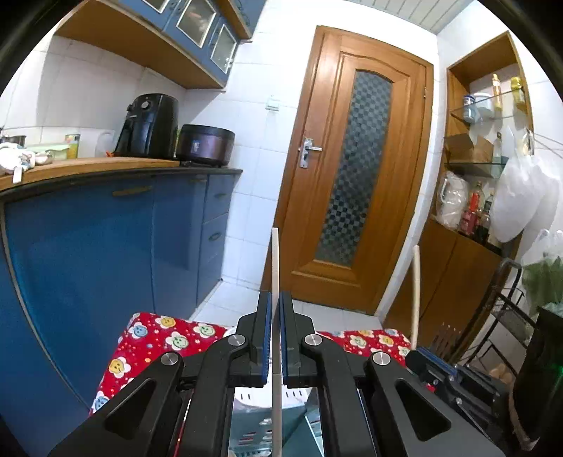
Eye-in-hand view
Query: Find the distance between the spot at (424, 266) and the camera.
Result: Somewhere near 101.4 cm.
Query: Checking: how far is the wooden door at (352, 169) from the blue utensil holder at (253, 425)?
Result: Just about 131.0 cm.
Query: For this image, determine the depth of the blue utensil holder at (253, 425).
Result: 11.7 cm from the camera.
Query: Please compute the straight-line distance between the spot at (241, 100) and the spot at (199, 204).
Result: Somewhere around 77.9 cm.
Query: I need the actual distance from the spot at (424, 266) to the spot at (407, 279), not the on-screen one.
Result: Best guess: 18.6 cm.
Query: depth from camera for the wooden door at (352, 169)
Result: Approximately 120.1 cm.
